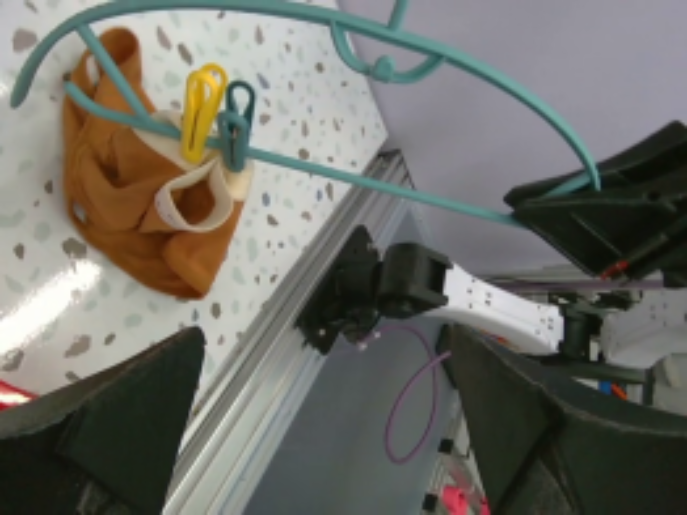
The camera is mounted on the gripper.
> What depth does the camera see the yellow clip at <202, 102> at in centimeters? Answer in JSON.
{"answer_cm": 22.7}
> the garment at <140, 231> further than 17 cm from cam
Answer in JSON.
{"answer": true}
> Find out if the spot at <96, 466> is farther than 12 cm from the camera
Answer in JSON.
{"answer": false}
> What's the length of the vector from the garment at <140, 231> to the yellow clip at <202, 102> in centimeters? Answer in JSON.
{"answer_cm": 13.5}
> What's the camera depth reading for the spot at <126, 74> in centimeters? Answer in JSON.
{"answer_cm": 31.7}
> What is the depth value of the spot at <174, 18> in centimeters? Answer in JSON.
{"answer_cm": 39.4}
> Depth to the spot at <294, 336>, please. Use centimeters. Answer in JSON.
{"answer_cm": 51.5}
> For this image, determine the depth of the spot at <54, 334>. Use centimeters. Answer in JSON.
{"answer_cm": 30.2}
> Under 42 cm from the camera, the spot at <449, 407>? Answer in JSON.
{"answer": false}
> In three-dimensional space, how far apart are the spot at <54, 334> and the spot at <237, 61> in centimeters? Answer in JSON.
{"answer_cm": 32.8}
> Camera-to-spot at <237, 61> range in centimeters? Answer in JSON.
{"answer_cm": 45.8}
